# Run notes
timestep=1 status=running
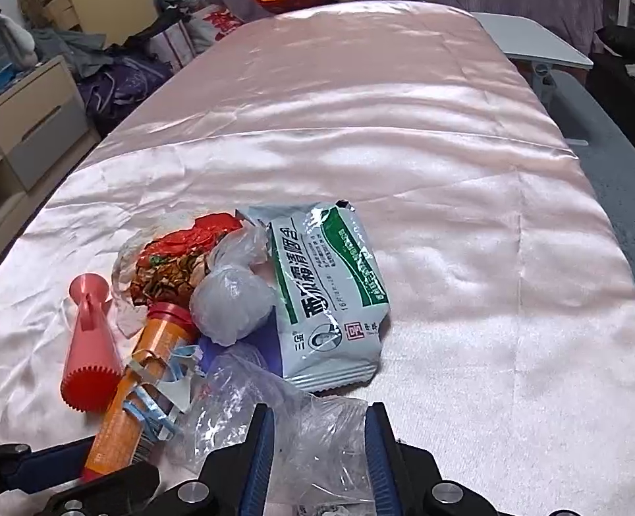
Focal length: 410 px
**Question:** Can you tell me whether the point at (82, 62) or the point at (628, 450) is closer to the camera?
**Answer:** the point at (628, 450)

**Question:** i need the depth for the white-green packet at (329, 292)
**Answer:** 19.2 centimetres

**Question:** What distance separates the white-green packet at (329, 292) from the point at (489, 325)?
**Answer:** 8.2 centimetres

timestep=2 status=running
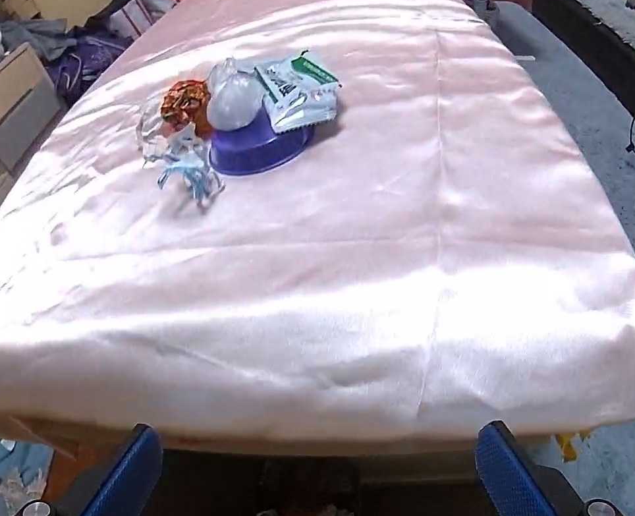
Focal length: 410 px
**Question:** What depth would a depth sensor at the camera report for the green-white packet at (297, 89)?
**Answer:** 26.7 centimetres

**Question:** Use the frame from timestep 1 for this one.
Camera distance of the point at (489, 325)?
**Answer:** 18.9 centimetres

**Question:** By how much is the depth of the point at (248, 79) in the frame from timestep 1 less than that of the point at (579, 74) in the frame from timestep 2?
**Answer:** 48.0 centimetres

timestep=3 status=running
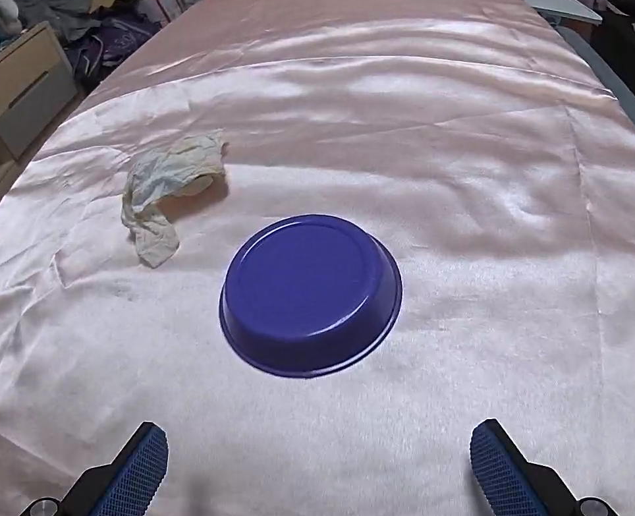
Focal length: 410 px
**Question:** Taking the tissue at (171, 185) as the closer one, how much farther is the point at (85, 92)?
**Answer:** 127.8 centimetres

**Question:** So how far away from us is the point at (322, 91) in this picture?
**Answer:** 27.6 centimetres

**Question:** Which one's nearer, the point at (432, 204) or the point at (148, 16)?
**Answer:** the point at (432, 204)

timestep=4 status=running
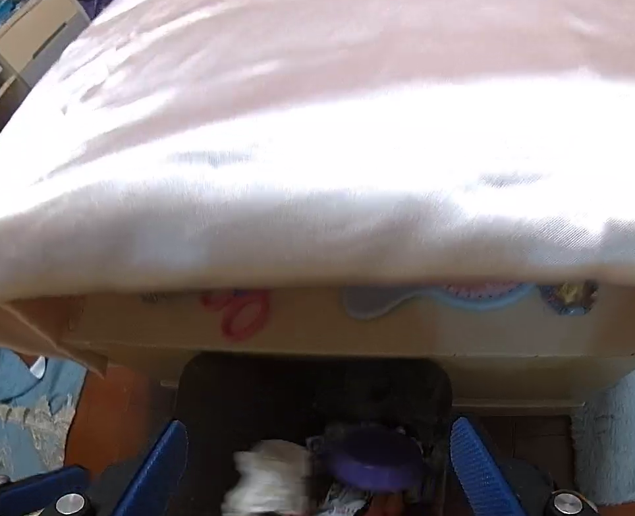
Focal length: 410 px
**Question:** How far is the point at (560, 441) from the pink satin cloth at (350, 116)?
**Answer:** 43.6 centimetres

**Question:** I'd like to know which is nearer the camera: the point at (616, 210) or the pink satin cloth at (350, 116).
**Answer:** the point at (616, 210)

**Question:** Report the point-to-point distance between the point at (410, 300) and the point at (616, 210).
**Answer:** 17.5 centimetres

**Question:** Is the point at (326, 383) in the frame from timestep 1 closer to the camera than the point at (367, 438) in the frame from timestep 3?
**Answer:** no

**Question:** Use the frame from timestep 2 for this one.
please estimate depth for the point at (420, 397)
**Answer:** 14.8 centimetres

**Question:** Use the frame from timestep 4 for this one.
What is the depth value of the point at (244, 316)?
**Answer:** 28.8 centimetres

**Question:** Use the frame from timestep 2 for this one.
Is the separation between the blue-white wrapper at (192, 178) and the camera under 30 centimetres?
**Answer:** yes

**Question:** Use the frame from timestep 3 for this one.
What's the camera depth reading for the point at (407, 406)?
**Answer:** 13.1 centimetres

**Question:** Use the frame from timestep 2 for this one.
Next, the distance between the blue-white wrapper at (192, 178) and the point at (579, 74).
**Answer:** 129.3 centimetres

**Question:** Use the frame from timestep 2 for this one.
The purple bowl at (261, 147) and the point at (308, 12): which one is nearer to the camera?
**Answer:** the purple bowl at (261, 147)

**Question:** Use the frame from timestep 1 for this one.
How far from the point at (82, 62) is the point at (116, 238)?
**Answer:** 175.7 centimetres

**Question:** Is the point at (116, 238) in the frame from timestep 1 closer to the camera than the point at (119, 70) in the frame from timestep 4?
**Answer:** no

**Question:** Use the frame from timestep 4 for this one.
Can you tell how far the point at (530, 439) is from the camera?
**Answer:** 38.0 centimetres

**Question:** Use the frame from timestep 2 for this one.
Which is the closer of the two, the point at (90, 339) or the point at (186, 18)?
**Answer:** the point at (90, 339)

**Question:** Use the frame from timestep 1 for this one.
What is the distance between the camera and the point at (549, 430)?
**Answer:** 14.4 centimetres

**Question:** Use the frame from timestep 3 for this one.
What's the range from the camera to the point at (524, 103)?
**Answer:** 23.4 centimetres

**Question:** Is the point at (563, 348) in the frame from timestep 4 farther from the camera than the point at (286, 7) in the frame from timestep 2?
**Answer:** no

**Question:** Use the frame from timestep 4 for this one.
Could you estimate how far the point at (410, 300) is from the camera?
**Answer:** 25.7 centimetres

